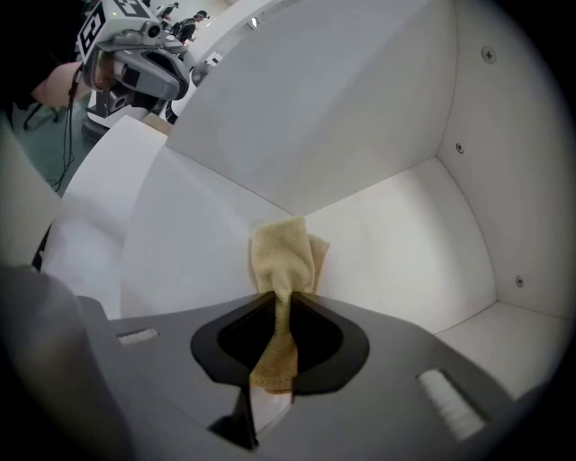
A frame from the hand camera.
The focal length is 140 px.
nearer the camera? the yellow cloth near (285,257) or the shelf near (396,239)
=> yellow cloth
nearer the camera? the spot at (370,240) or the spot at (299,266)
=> spot at (299,266)
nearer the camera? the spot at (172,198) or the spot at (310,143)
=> spot at (172,198)
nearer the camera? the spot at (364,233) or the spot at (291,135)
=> spot at (291,135)
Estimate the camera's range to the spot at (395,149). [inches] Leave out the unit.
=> 6.0
